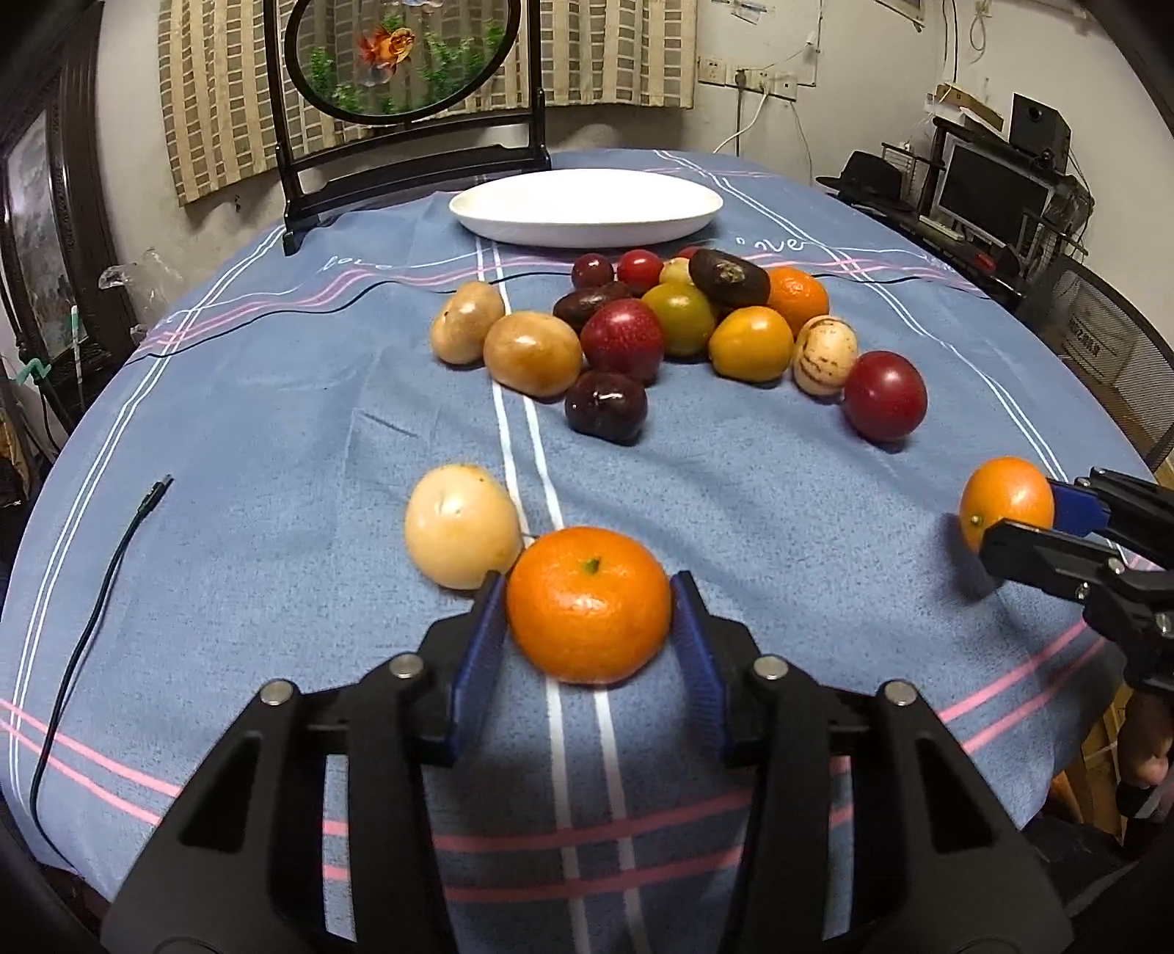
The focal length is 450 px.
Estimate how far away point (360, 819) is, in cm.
4.1
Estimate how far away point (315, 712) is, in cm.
6.5
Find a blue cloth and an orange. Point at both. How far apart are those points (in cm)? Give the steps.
Blue cloth: at (588, 829), depth ~ 8.0 cm
Orange: at (588, 604), depth ~ 10.2 cm
Gap across the image ~ 5.3 cm
Depth gap = 10.2 - 8.0 = 2.2 cm
Straight-line distance = sqrt(gap across the image**2 + depth gap**2) = sqrt(5.3**2 + 2.2**2) = 5.7 cm
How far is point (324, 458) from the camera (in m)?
0.17
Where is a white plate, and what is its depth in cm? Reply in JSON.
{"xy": [560, 207], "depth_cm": 40.8}
